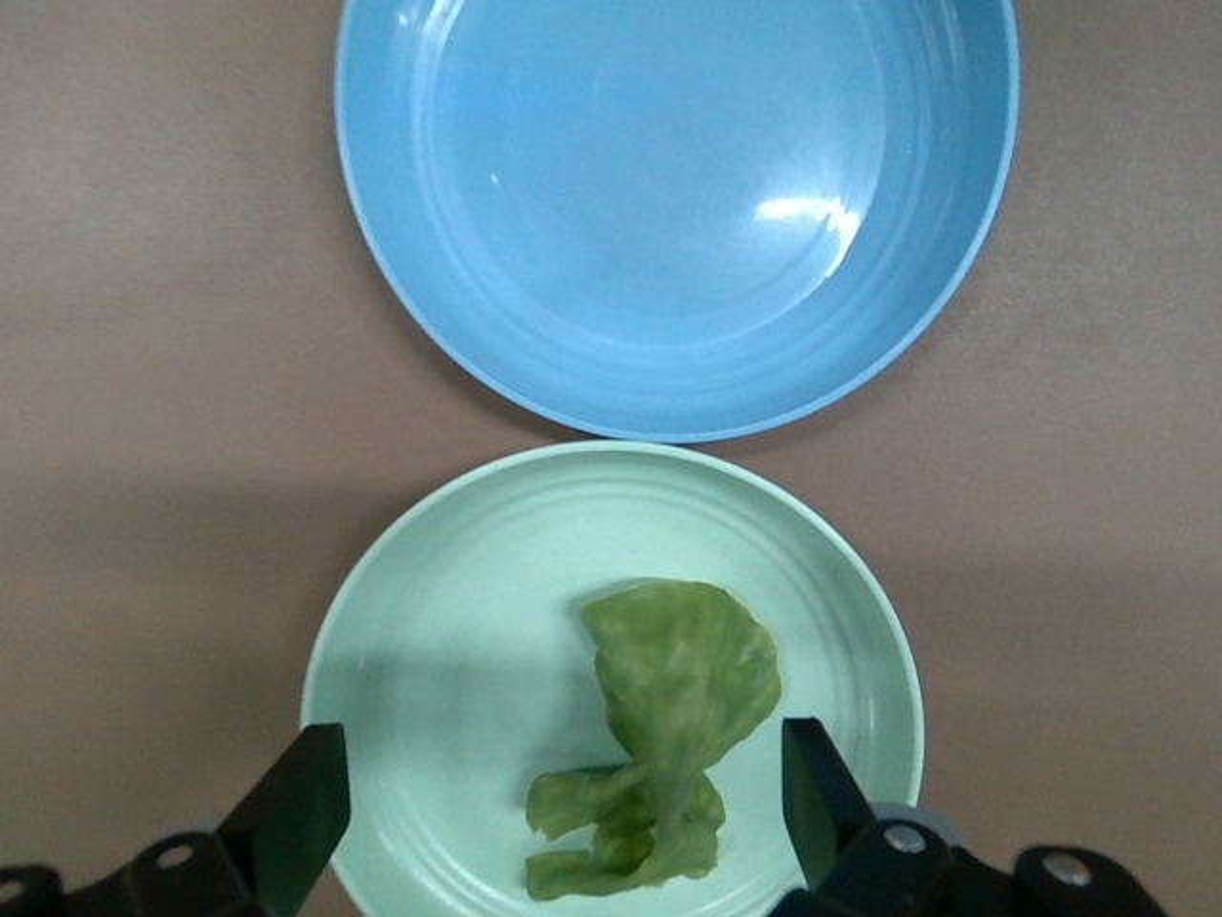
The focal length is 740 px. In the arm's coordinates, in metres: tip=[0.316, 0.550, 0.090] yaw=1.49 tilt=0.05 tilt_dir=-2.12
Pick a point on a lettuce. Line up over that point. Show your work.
Lettuce: pixel (684, 660)
Where the gripper would land: (587, 636)
Gap right in the image ≈ 0.028 m
Gap up in the image ≈ -0.004 m
Image right, in the arm's axes = (cos(yaw), sin(yaw)) = (cos(1.49), sin(1.49)) = (0.081, 0.997)
Image up, in the arm's axes = (-sin(yaw), cos(yaw)) = (-0.997, 0.081)
Move = gap right × image right + gap up × image up = 0.028 × (0.081, 0.997) + (-0.004) × (-0.997, 0.081) = (0.006, 0.028) m
Target = tip + move = (0.316, 0.550) + (0.006, 0.028) = (0.322, 0.578) m
Length of the move = √(0.006² + 0.028²) = 0.029 m
Already lined up (within 0.02 m)? 0.029 ≥ 0.02, so no
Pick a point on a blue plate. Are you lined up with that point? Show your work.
Blue plate: pixel (673, 218)
Where the gripper would land: (587, 636)
Gap right in the image ≈ 0.028 m
Gap up in the image ≈ 0.130 m
Image right, in the arm's axes = (cos(yaw), sin(yaw)) = (cos(1.49), sin(1.49)) = (0.081, 0.997)
Image up, in the arm's axes = (-sin(yaw), cos(yaw)) = (-0.997, 0.081)
Move = gap right × image right + gap up × image up = 0.028 × (0.081, 0.997) + 0.130 × (-0.997, 0.081) = (-0.127, 0.038) m
Target = tip + move = (0.316, 0.550) + (-0.127, 0.038) = (0.189, 0.588) m
Length of the move = √((-0.127)² + 0.038²) = 0.133 m
Lined up (within 0.02 m)? 0.133 ≥ 0.02, so no
